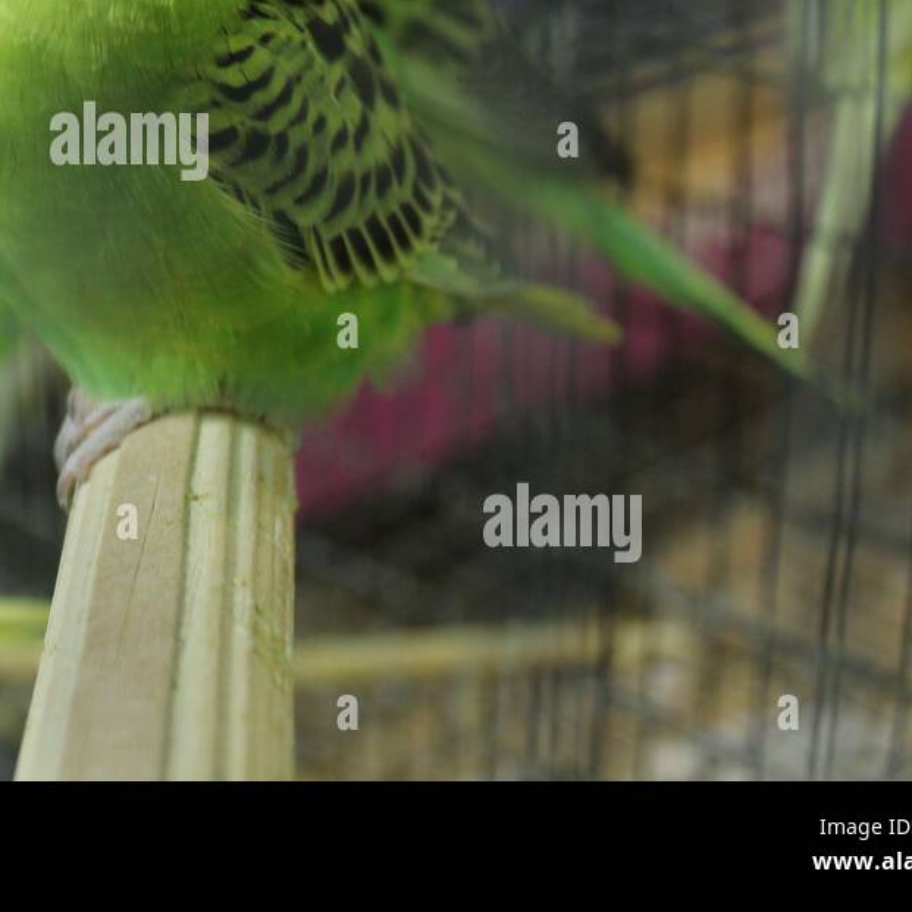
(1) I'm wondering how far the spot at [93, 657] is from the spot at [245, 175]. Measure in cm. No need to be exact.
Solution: 6 centimeters.
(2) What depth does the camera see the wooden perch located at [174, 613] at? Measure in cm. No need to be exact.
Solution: 28 centimeters.
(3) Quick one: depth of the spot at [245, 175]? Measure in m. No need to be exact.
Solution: 0.31 meters.
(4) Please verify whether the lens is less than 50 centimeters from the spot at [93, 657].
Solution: Yes.
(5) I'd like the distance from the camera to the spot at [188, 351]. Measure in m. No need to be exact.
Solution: 0.32 meters.
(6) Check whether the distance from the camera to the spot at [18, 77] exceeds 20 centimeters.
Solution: Yes.
